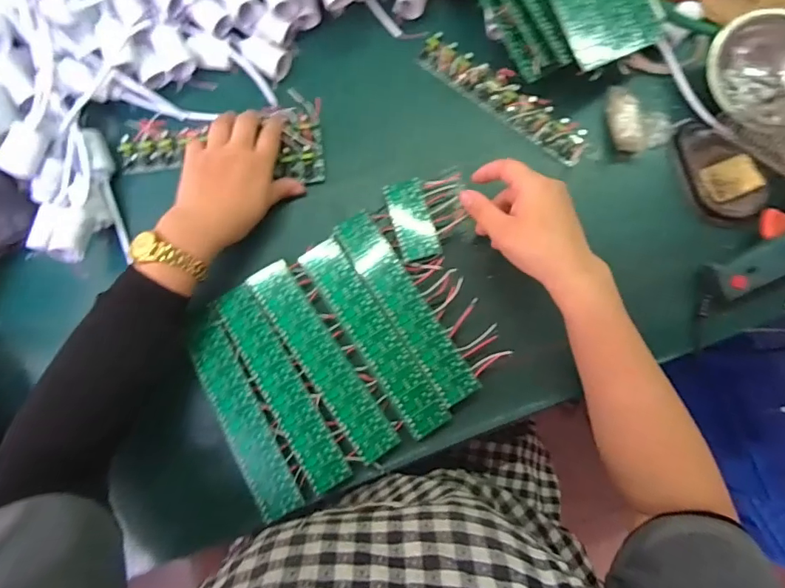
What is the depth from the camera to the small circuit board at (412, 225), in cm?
48.5
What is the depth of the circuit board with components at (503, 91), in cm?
51.7
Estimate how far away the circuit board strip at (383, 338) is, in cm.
45.9
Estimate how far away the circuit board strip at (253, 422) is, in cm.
44.6
